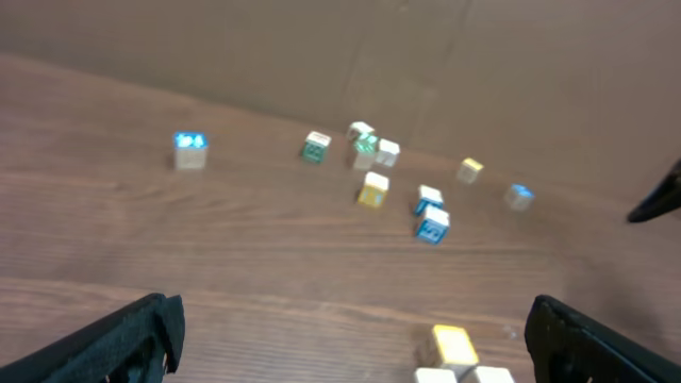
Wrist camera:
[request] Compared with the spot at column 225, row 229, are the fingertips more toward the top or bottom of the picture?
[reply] bottom
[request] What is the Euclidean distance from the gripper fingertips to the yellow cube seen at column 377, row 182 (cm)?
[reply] 35.0 centimetres
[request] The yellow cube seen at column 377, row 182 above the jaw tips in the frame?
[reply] yes
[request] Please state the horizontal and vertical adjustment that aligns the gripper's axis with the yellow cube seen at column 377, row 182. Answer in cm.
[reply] 4.5 centimetres right, then 11.0 centimetres down
